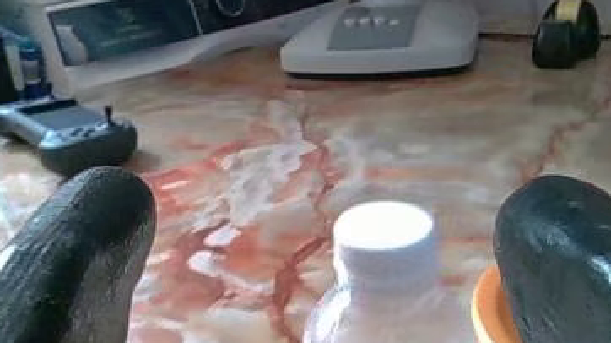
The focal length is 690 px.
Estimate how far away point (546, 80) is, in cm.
73.7
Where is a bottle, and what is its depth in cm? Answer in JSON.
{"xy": [389, 342], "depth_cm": 19.1}
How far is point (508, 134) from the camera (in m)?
0.602
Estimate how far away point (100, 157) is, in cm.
62.1
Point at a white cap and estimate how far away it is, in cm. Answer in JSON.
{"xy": [383, 240], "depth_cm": 18.7}
